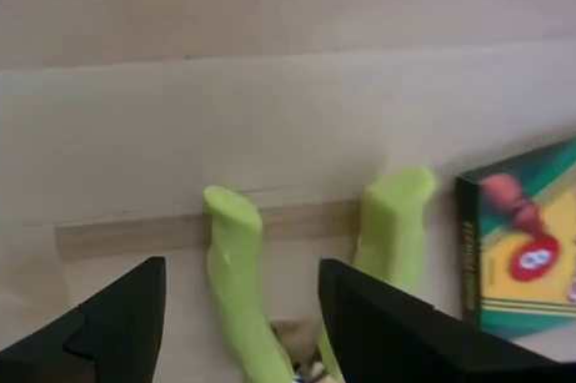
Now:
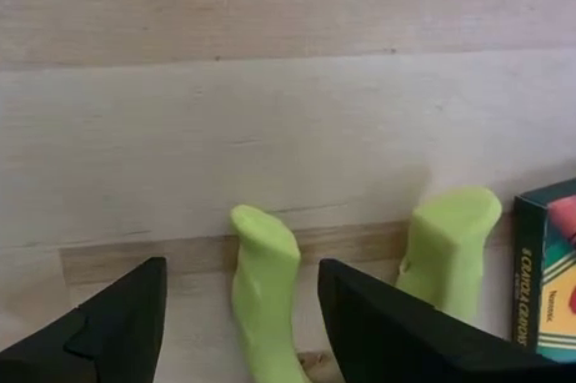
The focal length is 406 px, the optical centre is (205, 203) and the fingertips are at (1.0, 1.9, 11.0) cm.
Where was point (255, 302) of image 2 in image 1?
[225, 271]
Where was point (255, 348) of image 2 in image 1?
[231, 319]
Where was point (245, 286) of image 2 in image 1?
[219, 261]
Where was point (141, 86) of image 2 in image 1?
[123, 83]
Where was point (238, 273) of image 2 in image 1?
[212, 249]
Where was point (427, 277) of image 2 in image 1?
[379, 249]
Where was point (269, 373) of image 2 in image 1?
[245, 342]
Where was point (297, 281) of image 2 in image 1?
[265, 255]
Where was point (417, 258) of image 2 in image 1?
[370, 233]
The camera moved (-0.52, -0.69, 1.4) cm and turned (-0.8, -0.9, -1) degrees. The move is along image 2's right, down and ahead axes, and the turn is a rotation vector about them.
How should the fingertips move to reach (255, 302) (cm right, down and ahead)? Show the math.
In image 1: (225, 271)
Lens distortion: small
Without the rotation = (225, 271) rotated by (0.8, 0.9, 1) degrees = (230, 266)
Disparity in y = 266 − 302 = -36 px
Pixels from centre = 266 − 203 = 63 px
Depth = (focal length × move down − pixels from centre × move ahead) / disparity = (406 × (-0.69) − 63 × 1.4) / (-36) = (-280.14 − 88.2) / (-36) = -368.34 / (-36) = 10.2 cm
Right of the camera = (x − centre x) × depth / focal length = (255 − 205) × 10.2 / 406 = 1.3 cm
Down from the camera = (y − centre y) × depth / focal length = (302 − 203) × 10.2 / 406 = 2.5 cm
Offset = (right, down, depth) − fingertips = (1.3, 2.5, 10.2) − (1.0, 1.9, 11.0) = (0.3, 0.6, -0.8) cm
Would closing now pinch that exact spot? yes
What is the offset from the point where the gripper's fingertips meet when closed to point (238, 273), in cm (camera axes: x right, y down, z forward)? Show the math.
In image 1: (212, 249)
Lens distortion: small
Without the rotation = (212, 249) rotated by (0.8, 0.9, 1) degrees = (218, 243)
Disparity in y = 243 − 273 = -30 px
Pixels from centre = 243 − 203 = 40 px
Depth = (focal length × move down − pixels from centre × move ahead) / disparity = (406 × (-0.69) − 40 × 1.4) / (-30) = (-280.14 − 56) / (-30) = -336.14 / (-30) = 11.2 cm
Right of the camera = (x − centre x) × depth / focal length = (238 − 205) × 11.2 / 406 = 0.9 cm
Down from the camera = (y − centre y) × depth / focal length = (273 − 203) × 11.2 / 406 = 1.9 cm
Offset = (right, down, depth) − fingertips = (0.9, 1.9, 11.2) − (1.0, 1.9, 11.0) = (-0.1, 0.0, 0.2) cm
Would closing now pinch that exact spot? yes
